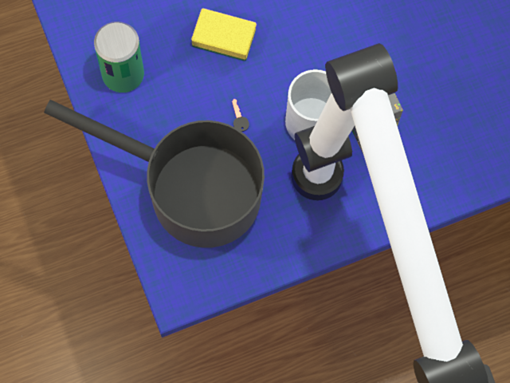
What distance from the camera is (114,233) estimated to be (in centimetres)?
250.0

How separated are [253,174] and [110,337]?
73.0 cm

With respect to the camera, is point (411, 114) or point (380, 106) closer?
point (380, 106)

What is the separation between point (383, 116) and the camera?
1354 millimetres

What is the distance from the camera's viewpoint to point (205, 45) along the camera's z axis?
188.9cm

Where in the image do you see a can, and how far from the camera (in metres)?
(119,57), 1.770 metres

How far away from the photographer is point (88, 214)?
98.90 inches

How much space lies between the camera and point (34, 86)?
2.601 metres

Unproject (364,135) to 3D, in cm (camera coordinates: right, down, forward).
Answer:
(12.3, -6.3, 135.9)

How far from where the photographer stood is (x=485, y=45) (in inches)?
75.64

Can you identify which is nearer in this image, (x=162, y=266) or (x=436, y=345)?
(x=436, y=345)

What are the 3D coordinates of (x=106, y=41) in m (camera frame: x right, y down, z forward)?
(-0.219, -0.221, 1.777)

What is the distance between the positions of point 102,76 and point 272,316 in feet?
2.551

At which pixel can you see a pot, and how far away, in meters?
(192, 176), 1.838 meters

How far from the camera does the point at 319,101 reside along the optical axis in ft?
6.170

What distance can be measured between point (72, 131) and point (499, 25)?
1.016 m

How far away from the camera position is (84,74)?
1892mm

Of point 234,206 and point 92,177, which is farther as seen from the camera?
point 92,177

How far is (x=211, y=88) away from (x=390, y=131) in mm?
585
